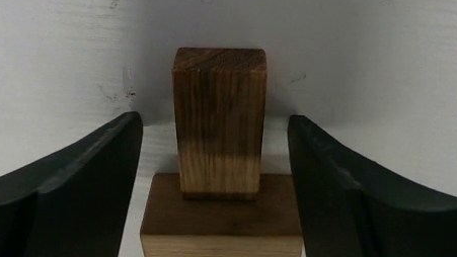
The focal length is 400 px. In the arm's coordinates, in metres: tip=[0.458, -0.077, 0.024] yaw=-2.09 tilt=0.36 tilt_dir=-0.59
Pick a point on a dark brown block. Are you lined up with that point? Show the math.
Dark brown block: pixel (220, 121)
Spot straight below the gripper: (214, 122)
Gap right in the picture: about 0.002 m
Gap up in the picture: about 0.011 m
Picture right, in the arm's axes = (cos(yaw), sin(yaw)) = (cos(-2.09), sin(-2.09)) = (-0.496, -0.868)
Picture up, in the arm's axes = (-sin(yaw), cos(yaw)) = (0.868, -0.496)
Move = gap right * picture right + gap up * picture up = 0.002 * (-0.496, -0.868) + 0.011 * (0.868, -0.496) = (0.009, -0.007) m
New position = tip + move = (0.458, -0.077) + (0.009, -0.007) = (0.467, -0.084) m
Distance to move = sqrt(0.009^2 + (-0.007)^2) = 0.011 m
Lined up (within 0.02 m)? 0.011 < 0.02, so yes
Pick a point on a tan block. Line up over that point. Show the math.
Tan block: pixel (221, 228)
Spot straight below the gripper: (214, 122)
Gap right in the picture: about 0.002 m
Gap up in the picture: about -0.029 m
Picture right, in the arm's axes = (cos(yaw), sin(yaw)) = (cos(-2.09), sin(-2.09)) = (-0.496, -0.868)
Picture up, in the arm's axes = (-sin(yaw), cos(yaw)) = (0.868, -0.496)
Move = gap right * picture right + gap up * picture up = 0.002 * (-0.496, -0.868) + (-0.029) * (0.868, -0.496) = (-0.026, 0.013) m
New position = tip + move = (0.458, -0.077) + (-0.026, 0.013) = (0.432, -0.064) m
Distance to move = sqrt((-0.026)^2 + 0.013^2) = 0.029 m
Lined up already (within 0.02 m)? 0.029 >= 0.02, so no
